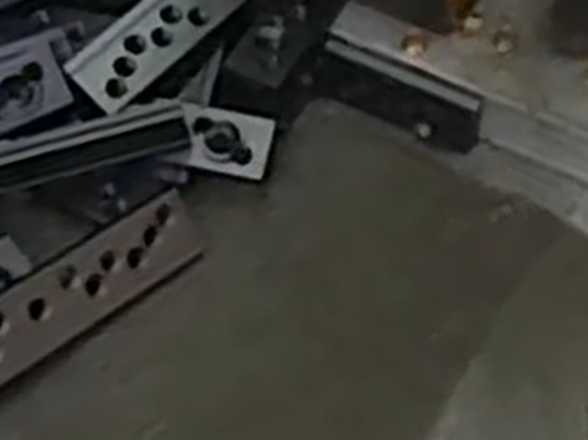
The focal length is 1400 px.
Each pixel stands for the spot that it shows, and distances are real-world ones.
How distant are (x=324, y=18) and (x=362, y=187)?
0.045 metres

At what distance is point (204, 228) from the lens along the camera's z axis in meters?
0.344

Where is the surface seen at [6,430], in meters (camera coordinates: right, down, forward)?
(-0.064, 0.047, 0.315)

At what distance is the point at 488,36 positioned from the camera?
0.356 metres

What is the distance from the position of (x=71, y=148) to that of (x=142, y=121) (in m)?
0.018

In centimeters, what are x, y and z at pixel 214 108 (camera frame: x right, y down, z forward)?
(-2.0, -2.8, 34.6)

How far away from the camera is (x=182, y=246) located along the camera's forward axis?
33.9cm

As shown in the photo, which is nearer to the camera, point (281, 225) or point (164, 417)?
point (164, 417)

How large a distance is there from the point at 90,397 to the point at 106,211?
0.050 metres

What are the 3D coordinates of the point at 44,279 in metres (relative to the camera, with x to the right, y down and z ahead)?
(-0.057, 0.014, 0.321)

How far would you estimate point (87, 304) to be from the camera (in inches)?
12.80

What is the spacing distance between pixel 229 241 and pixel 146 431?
0.054 metres

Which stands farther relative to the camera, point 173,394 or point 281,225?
point 281,225

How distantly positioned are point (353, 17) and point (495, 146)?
0.162ft

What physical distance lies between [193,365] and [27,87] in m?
0.079

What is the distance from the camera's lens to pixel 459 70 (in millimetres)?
351

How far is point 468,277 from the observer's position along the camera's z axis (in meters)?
0.364

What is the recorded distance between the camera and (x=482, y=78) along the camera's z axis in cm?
35.0

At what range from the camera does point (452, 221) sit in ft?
1.198

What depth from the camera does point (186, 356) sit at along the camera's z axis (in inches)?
12.76

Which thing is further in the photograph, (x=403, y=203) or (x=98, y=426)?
(x=403, y=203)
